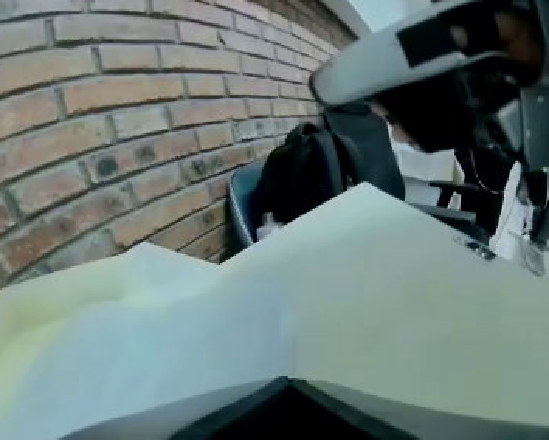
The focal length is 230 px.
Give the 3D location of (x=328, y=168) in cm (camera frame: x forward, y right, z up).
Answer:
(45.5, 10.3, 10.3)

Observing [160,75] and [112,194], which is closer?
[112,194]

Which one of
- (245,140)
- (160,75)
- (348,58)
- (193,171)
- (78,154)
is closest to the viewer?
(348,58)

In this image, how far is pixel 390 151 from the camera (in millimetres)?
1112

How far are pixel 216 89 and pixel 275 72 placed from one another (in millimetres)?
273

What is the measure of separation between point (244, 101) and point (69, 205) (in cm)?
48.2

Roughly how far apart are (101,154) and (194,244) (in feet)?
0.881

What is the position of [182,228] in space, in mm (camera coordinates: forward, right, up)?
(495, -200, -14)

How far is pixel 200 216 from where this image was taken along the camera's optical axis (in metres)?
0.535

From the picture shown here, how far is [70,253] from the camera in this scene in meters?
0.305

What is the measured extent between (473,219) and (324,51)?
0.931 m

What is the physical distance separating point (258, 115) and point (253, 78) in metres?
0.105

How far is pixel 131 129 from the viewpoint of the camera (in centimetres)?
38.0

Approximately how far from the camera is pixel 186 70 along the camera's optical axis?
456 mm

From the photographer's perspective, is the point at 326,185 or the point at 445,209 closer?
the point at 326,185

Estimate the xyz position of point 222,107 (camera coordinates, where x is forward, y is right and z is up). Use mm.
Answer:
(555, -124, 274)

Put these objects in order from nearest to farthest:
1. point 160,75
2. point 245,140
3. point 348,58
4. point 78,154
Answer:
point 348,58, point 78,154, point 160,75, point 245,140

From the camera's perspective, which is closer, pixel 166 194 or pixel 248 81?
pixel 166 194

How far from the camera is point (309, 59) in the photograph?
87.5cm

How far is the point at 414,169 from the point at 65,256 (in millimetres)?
1536

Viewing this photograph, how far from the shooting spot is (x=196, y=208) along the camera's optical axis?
523 millimetres

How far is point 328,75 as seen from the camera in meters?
0.113

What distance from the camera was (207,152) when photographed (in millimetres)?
533
